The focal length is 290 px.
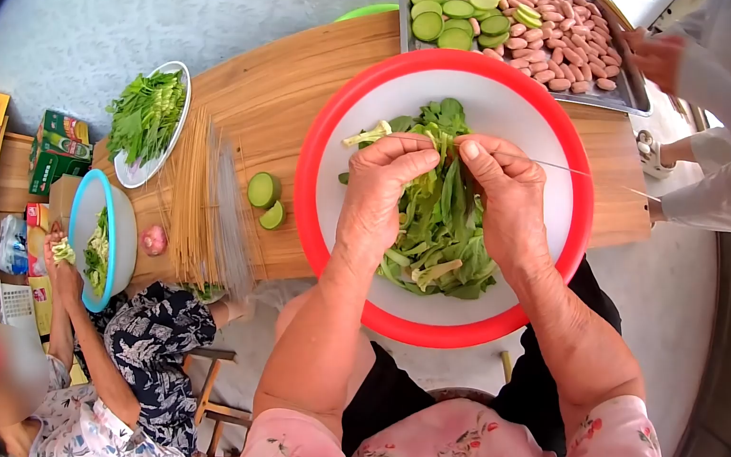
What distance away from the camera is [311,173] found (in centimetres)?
36.4

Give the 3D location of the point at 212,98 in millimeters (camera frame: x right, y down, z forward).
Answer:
(-349, -295, 551)

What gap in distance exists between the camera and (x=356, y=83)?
13.79 inches

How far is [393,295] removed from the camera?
421 millimetres

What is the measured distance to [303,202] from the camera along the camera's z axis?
36.1cm

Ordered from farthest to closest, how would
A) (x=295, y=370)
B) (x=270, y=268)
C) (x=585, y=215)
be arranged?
(x=270, y=268) > (x=585, y=215) > (x=295, y=370)

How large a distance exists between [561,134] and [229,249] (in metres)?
0.576

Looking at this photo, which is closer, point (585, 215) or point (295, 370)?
point (295, 370)

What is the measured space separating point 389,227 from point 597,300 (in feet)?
0.862

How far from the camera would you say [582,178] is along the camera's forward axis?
0.924ft

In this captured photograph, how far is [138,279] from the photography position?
0.604 m

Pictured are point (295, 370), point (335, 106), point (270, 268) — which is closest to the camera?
point (295, 370)

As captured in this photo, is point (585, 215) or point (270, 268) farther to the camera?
point (270, 268)

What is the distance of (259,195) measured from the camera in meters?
0.483

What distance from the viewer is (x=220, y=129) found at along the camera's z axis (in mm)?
527

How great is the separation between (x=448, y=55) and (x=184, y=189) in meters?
0.560

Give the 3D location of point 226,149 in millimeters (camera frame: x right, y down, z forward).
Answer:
(-282, -162, 531)

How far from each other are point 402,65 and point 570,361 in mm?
391

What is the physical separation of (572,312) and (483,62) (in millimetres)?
311

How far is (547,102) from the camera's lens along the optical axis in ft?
0.949

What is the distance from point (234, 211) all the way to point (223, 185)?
0.201 ft

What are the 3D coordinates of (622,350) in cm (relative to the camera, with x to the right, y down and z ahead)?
(24.8, 11.6, 18.2)
